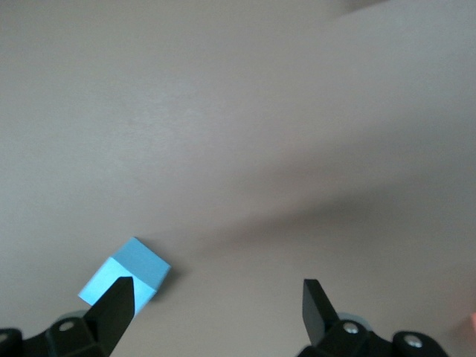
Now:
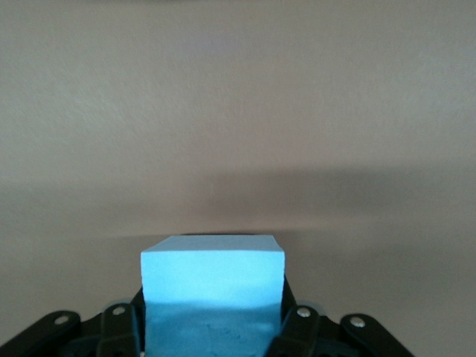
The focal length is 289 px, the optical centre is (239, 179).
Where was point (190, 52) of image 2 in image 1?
[409, 18]
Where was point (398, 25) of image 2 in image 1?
out of view
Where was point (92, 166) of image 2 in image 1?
[367, 99]
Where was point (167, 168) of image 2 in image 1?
[409, 87]
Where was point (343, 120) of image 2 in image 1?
out of view
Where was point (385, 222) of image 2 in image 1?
out of view
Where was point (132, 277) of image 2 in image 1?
[401, 157]
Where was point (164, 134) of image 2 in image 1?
[403, 68]
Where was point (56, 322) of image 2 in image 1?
on the gripper
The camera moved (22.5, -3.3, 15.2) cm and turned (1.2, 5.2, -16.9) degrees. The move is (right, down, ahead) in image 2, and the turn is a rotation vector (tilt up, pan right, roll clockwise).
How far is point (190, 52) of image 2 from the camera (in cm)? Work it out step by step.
Same point in image 1: (409, 18)
Lens distortion: small
With the camera's turn undone = (409, 18) rotated by (-1.2, -5.2, 16.9) degrees = (410, 83)
Parallax in x = 410 - 190 = 220 px
Pixels from centre = 410 - 239 = 171 px
Depth = (focal length · move right - pixels from centre · move ahead) / parallax = (289 · 22.5 - 171 · 15.2) / 220 = (6502.5 - 2599.2) / 220 = 3903.3 / 220 = 17.7 cm
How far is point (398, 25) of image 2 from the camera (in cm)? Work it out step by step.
Same point in image 1: out of view, so can't triangulate
Estimated depth ≈ 17.4 cm
